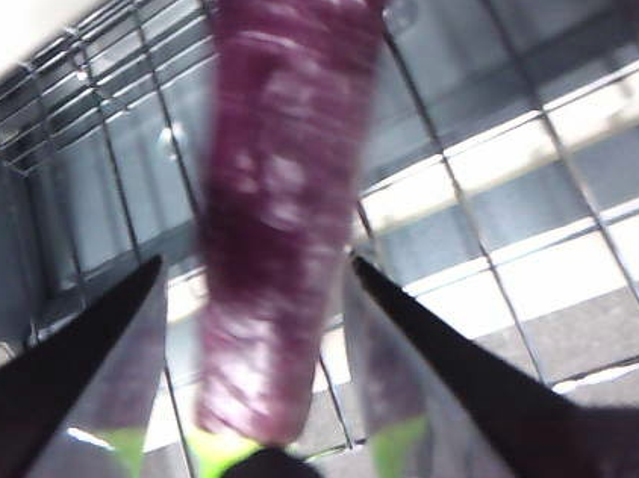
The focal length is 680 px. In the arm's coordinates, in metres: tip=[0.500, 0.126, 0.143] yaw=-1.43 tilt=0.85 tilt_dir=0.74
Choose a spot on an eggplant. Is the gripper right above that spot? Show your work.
Eggplant: pixel (296, 158)
Where the gripper would land: (266, 272)
Offset right in the image ≈ 0.009 m
Offset up in the image ≈ 0.021 m
Image right, in the arm's axes = (cos(yaw), sin(yaw)) = (cos(-1.43), sin(-1.43)) = (0.140, -0.990)
Image up, in the arm's axes = (-sin(yaw), cos(yaw)) = (0.990, 0.140)
Move = offset right * image right + offset up * image up = 0.009 * (0.140, -0.990) + 0.021 * (0.990, 0.140) = (0.022, -0.006) m
Goal = tip + move = (0.500, 0.126) + (0.022, -0.006) = (0.522, 0.120) m
Distance to move = sqrt(0.022^2 + (-0.006)^2) = 0.023 m
Lined up (within 0.02 m)? 0.023 >= 0.02, so no
